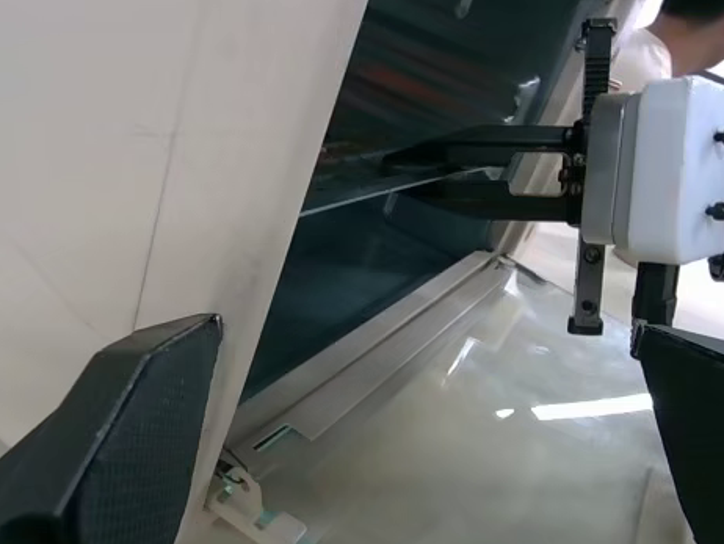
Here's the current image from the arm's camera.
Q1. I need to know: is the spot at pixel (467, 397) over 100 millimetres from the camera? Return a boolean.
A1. true

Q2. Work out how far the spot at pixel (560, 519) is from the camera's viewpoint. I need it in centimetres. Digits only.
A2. 21.9

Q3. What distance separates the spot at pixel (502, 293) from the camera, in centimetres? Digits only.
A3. 35.8

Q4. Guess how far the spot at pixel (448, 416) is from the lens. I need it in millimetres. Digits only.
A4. 247

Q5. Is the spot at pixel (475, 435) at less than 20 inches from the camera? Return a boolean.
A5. true

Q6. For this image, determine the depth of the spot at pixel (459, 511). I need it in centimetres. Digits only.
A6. 20.6

